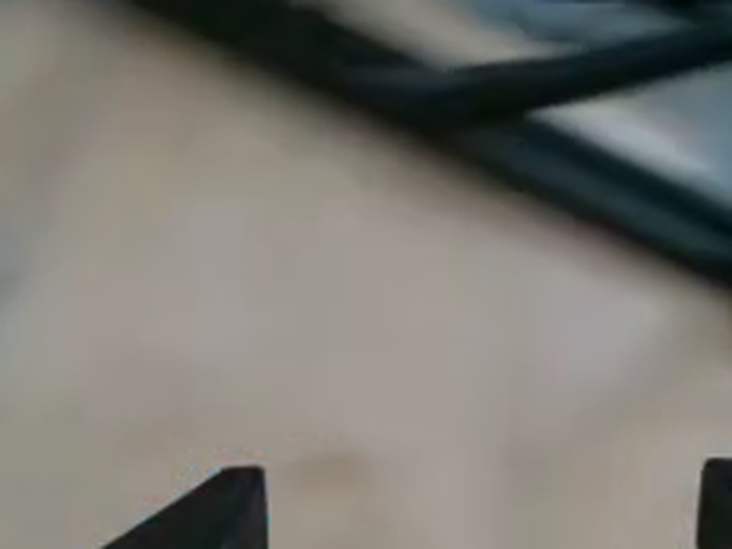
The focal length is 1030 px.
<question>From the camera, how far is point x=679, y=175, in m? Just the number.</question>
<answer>0.558</answer>
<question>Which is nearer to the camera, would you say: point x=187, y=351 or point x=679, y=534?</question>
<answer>point x=187, y=351</answer>
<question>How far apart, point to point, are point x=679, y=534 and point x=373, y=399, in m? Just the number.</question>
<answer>0.139</answer>
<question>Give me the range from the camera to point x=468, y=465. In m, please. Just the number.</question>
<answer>0.372</answer>
